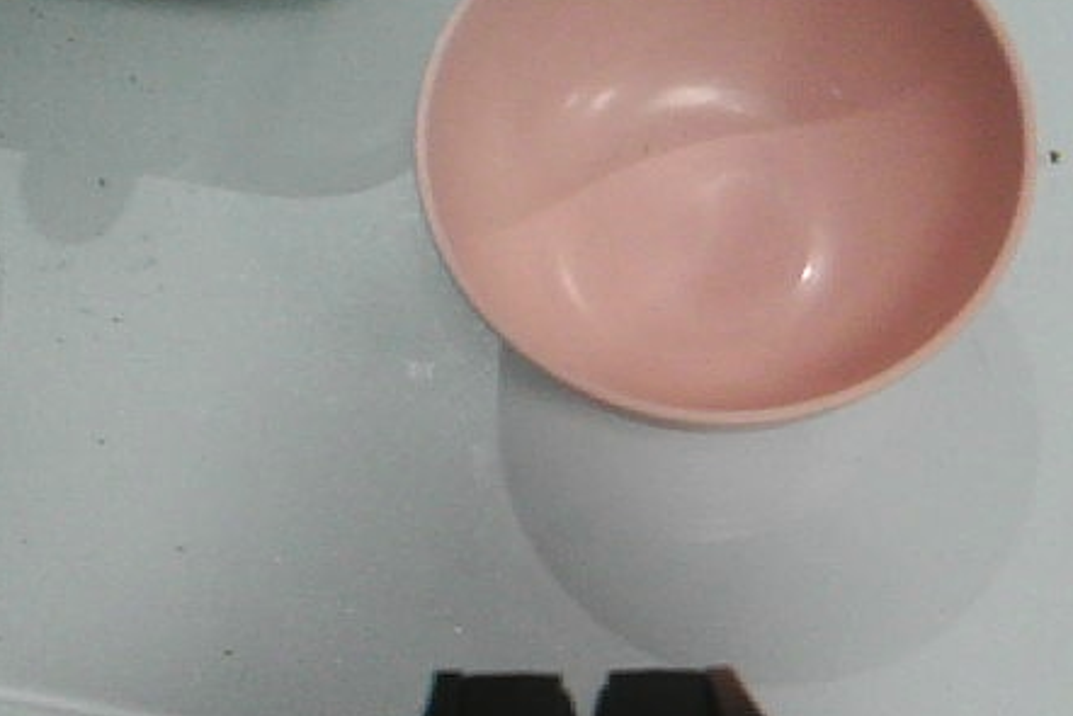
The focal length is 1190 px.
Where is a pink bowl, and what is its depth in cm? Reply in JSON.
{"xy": [729, 139], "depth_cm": 31.6}
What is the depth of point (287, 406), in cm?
31.2
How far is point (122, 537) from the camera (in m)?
0.303
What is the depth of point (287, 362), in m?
0.316
